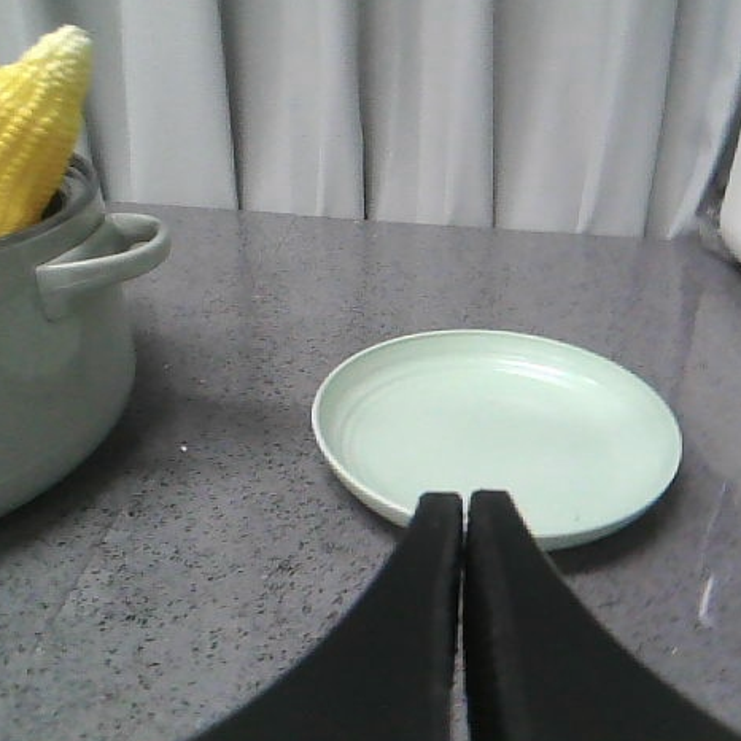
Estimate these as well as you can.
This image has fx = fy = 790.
tool tip to the cream plate along axis:
31.3 cm
the pot lateral offset from jaws:
17.2 cm to the left
the pot distance to camera:
32.9 cm
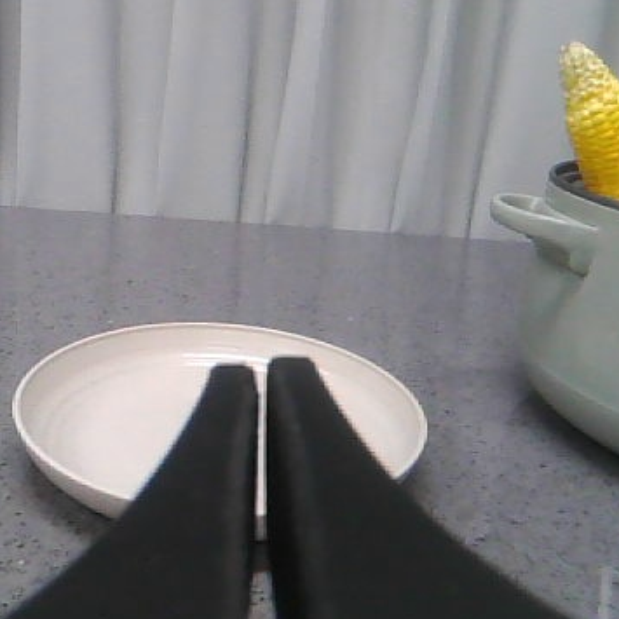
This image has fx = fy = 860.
tool tip to the white plate along axis:
25.4 cm
the white plate lateral offset from jaws:
7.3 cm to the left
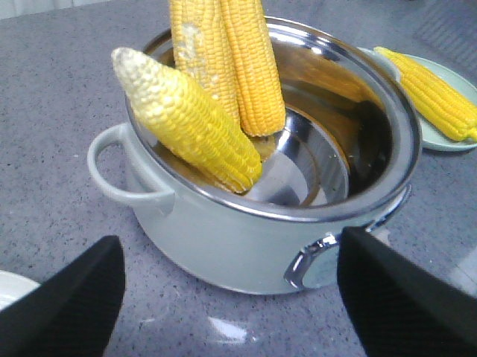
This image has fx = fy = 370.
tool tip to the white plate at (x=16, y=285) along axis:
12.6 cm
the white plate at (x=16, y=285) lateral offset from jaws:
15.8 cm to the left
